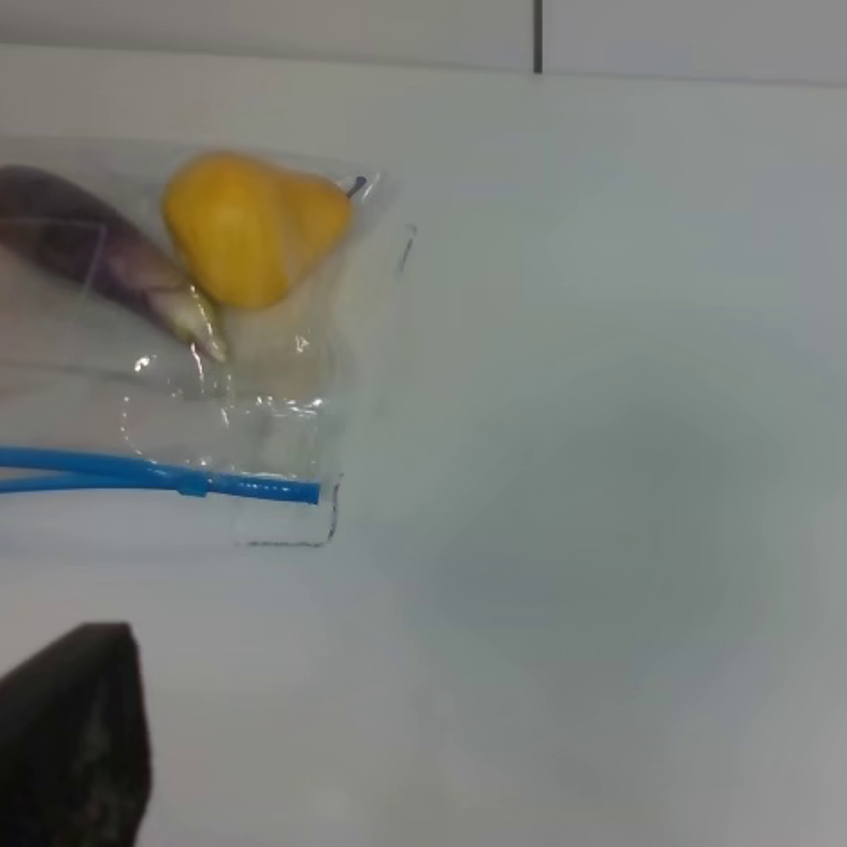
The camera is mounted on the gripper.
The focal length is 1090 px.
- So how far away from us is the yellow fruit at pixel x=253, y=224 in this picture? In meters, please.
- 0.511m from the camera.
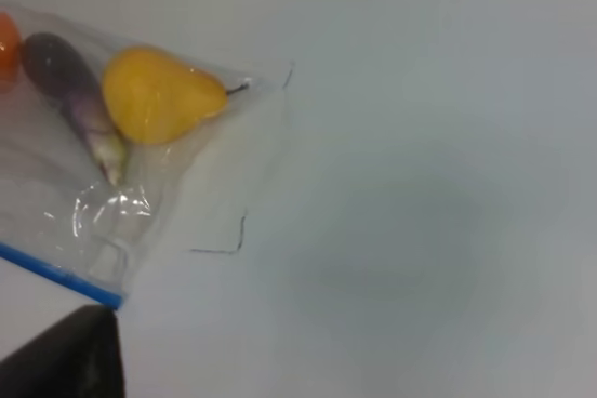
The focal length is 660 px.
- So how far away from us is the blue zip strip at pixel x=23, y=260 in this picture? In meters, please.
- 0.458m from the camera.
